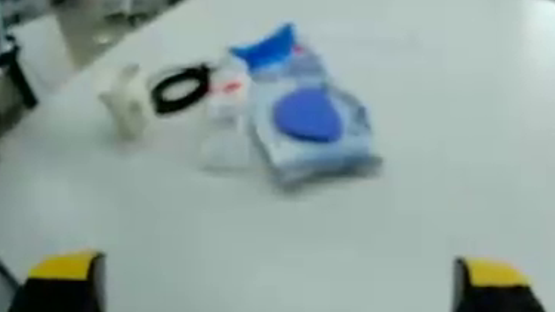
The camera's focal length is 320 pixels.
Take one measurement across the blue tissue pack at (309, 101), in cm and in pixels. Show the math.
True size ≈ 12.8 cm
Edge pixels: (251, 118), (345, 92)
Size in the image = √((345 − 251)² + (118 − 92)²) = 98 px
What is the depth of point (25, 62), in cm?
149.4
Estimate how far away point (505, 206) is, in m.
0.23
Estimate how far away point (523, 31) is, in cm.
53.3
